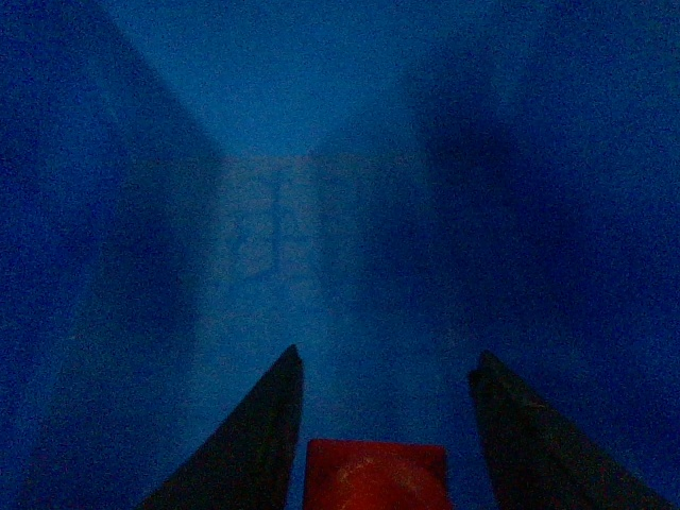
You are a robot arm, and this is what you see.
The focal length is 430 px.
closest between the surface at (599, 279) and the blue crate located at (318, 158): the surface at (599, 279)
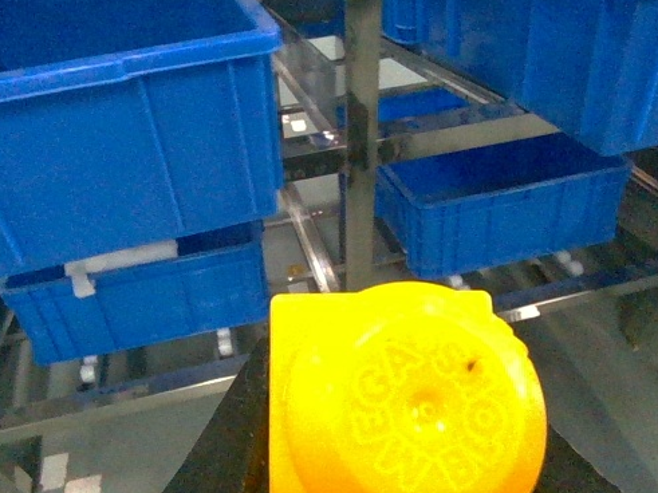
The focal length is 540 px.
closest between the yellow block located at (406, 421) and the surface at (73, 99): the yellow block located at (406, 421)
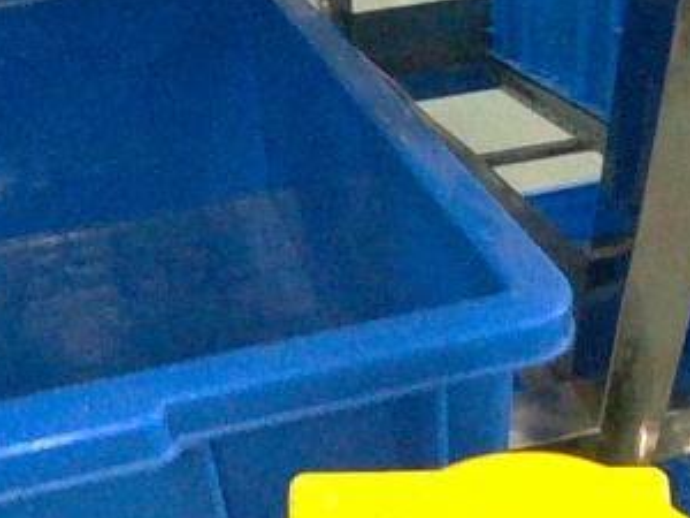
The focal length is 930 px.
closest between the surface at (249, 233) and the surface at (327, 408): the surface at (327, 408)
